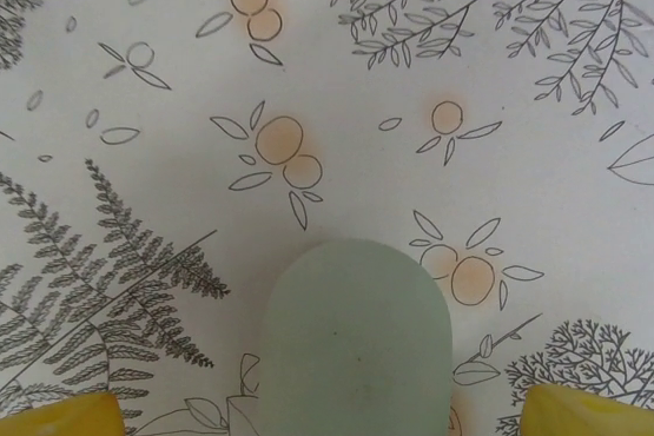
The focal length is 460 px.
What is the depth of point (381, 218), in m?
0.118
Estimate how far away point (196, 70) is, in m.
0.117
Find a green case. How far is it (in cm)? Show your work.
Location: (356, 380)
Edges: (261, 376), (451, 382)
Size in the image = sqrt((451 - 261)^2 + (382 - 376)^2) = 190 px
Physical size: about 4.0 cm
Depth = focal length * physical size / size in the image = 460 * 4.0 / 190 = 9.7 cm
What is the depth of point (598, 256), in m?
0.118
